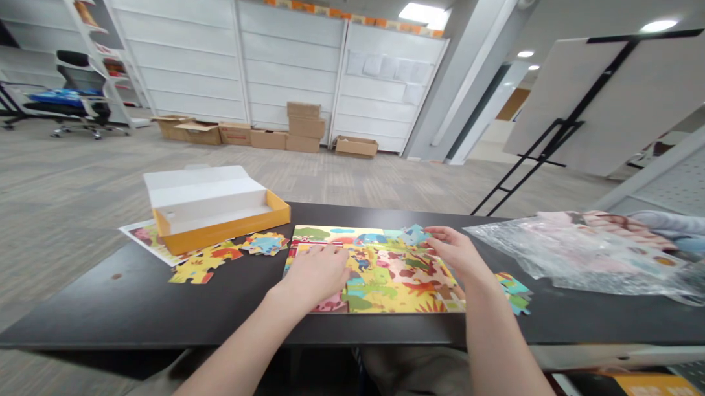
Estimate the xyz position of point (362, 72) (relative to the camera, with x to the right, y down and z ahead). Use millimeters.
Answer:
(109, -1946, 2429)

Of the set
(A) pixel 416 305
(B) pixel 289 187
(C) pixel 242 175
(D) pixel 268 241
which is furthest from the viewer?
(B) pixel 289 187

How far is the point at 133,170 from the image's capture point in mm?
1533

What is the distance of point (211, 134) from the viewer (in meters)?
2.400

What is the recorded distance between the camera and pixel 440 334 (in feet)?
0.995

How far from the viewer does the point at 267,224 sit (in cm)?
41.8

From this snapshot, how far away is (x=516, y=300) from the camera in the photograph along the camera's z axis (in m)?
0.360

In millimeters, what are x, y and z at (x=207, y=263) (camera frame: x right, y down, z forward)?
(-245, 147, 323)

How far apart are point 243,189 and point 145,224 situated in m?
0.204

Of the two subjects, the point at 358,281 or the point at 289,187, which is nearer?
the point at 358,281

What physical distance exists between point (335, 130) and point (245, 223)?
283.7cm

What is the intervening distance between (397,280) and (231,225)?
1.096 feet

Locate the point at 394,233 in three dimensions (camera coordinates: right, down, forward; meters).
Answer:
(0.098, 0.112, 0.474)

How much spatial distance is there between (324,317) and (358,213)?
4.496 feet

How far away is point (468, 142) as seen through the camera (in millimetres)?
3150

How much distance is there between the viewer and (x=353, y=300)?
0.989ft

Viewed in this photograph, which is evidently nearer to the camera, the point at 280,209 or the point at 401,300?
the point at 401,300

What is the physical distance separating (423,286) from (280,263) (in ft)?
0.855

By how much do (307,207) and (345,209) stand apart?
0.971 feet

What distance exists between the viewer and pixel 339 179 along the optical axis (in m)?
2.053

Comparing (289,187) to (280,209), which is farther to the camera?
(289,187)

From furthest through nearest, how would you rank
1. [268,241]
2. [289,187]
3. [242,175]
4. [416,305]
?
[289,187] > [242,175] > [268,241] > [416,305]

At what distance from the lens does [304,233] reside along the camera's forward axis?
430mm
